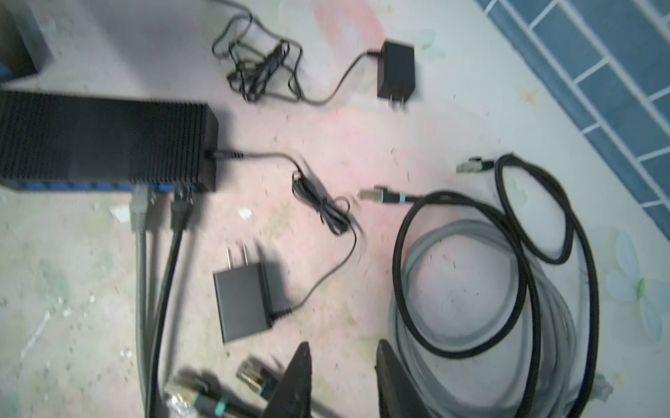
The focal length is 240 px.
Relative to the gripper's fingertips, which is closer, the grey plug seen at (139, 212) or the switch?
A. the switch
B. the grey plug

B. the grey plug

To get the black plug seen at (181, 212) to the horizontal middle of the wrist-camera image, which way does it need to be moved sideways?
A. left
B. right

B. right

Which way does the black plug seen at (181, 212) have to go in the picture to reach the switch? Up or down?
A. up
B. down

A. up

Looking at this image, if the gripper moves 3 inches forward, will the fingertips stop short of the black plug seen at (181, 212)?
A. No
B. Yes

B. Yes

